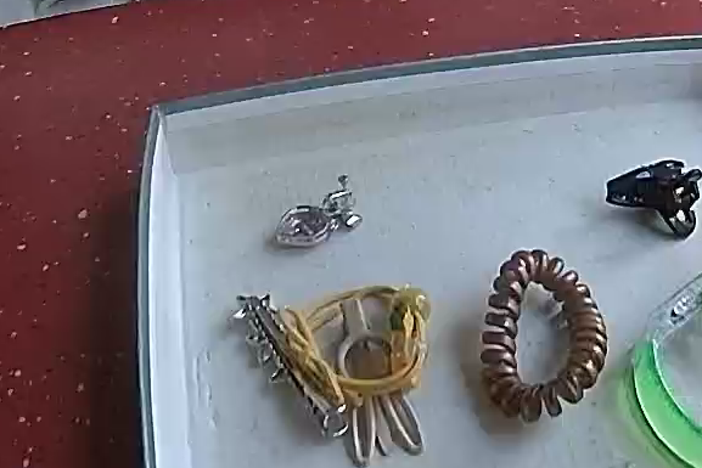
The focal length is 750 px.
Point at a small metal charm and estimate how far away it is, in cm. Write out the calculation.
Pixel: (314, 221)
Opposite edges: (281, 245), (353, 198)
Apparent size = √((353 − 281)² + (245 − 198)²) = 86 px
Actual size ≈ 3.2 cm
Distance = focal length × actual size / apparent size = 750 × 3.2 / 86 = 27.9 cm
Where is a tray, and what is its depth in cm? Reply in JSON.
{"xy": [470, 162], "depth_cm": 30.2}
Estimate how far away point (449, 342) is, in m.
0.240
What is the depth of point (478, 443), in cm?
21.4
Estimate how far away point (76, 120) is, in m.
0.360
